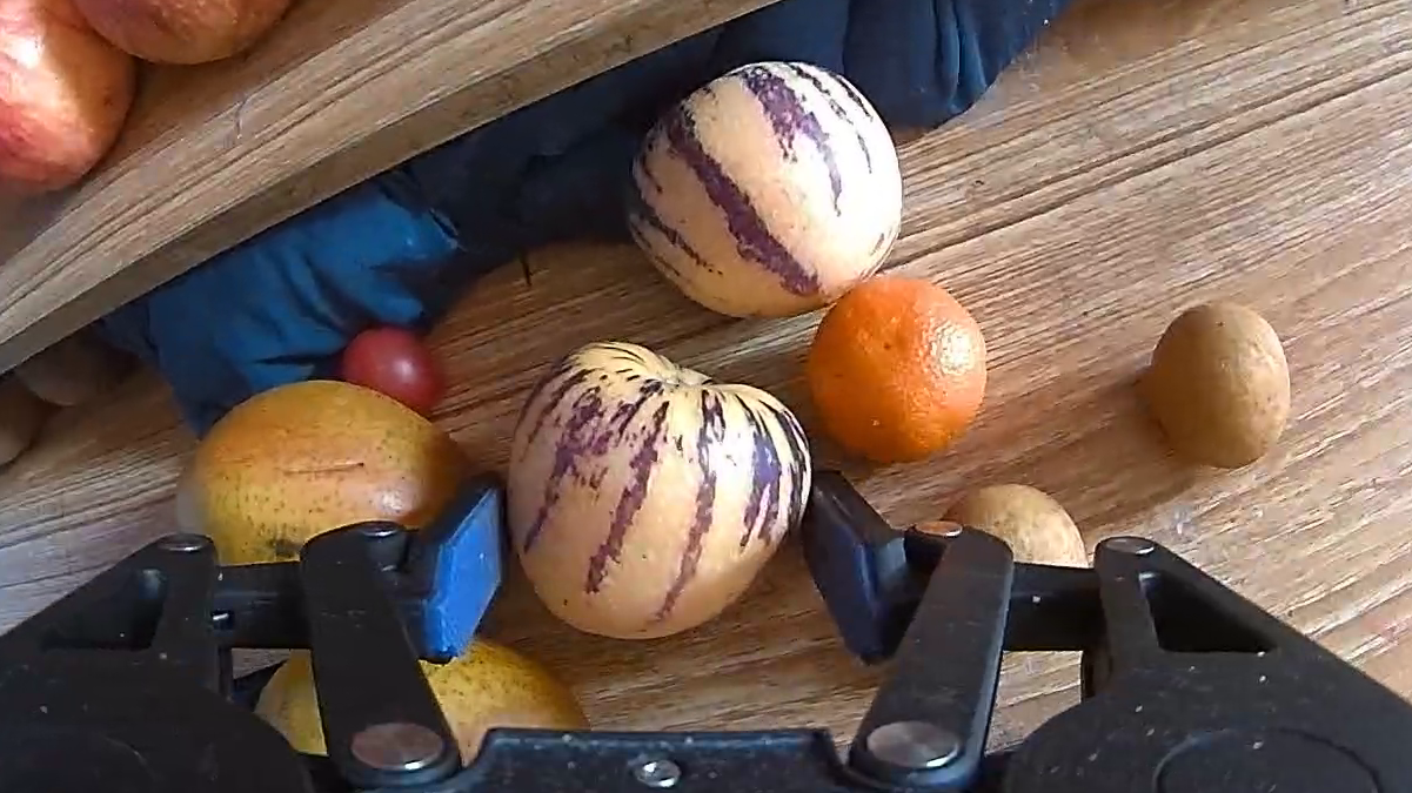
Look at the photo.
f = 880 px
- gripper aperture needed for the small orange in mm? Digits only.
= 33
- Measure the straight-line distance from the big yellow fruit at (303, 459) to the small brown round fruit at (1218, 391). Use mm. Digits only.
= 166
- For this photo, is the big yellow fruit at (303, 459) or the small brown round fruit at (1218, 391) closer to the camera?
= small brown round fruit
